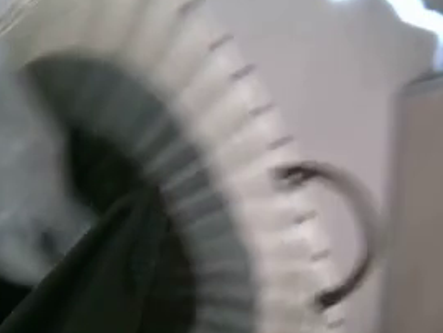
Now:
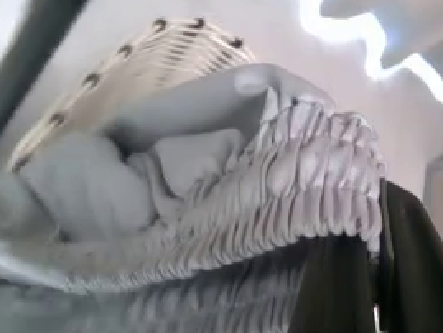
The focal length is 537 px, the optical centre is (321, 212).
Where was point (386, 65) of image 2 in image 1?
out of view
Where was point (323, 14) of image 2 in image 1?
out of view
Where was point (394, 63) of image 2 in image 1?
out of view
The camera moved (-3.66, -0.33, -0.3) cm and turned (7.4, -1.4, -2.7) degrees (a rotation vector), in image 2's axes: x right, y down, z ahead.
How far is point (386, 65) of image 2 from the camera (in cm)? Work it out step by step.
In image 1: out of view, so can't triangulate
Estimated depth ≈ 123.0 cm
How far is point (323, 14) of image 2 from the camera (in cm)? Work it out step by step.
In image 1: out of view, so can't triangulate
Estimated depth ≈ 114.3 cm
